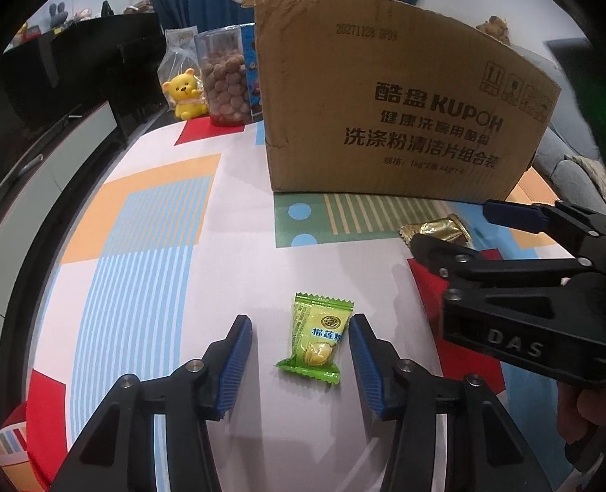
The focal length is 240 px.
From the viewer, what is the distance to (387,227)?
0.554ft

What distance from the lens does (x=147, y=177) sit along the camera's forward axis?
22.4cm

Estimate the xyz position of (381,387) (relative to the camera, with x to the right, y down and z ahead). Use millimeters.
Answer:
(24, 42, 61)

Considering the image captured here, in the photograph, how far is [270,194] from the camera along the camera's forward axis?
7.56 inches

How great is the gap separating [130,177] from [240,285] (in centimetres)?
22.0

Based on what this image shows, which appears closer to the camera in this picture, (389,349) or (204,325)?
(389,349)

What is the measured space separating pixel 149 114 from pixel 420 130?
2351 millimetres

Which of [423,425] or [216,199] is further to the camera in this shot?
[216,199]

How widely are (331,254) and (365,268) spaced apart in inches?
0.93

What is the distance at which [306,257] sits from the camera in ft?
0.505

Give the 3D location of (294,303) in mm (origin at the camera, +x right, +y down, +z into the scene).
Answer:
(-5, 33, 134)

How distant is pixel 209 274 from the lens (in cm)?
14.7

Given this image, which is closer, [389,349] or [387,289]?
[389,349]

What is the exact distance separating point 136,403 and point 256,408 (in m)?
0.066

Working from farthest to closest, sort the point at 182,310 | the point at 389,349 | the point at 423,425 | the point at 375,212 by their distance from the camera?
the point at 375,212 > the point at 182,310 > the point at 389,349 > the point at 423,425

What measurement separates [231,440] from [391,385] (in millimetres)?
86

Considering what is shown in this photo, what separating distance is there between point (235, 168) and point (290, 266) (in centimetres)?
12.5

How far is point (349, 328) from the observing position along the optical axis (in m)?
0.114

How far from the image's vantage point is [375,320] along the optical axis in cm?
12.7

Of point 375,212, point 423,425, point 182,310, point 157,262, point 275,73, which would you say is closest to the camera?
point 423,425

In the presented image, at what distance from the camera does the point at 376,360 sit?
7.3 cm

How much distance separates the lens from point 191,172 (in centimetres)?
22.0

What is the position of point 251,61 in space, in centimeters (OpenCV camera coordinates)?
(-5.9, -22.1, 22.0)
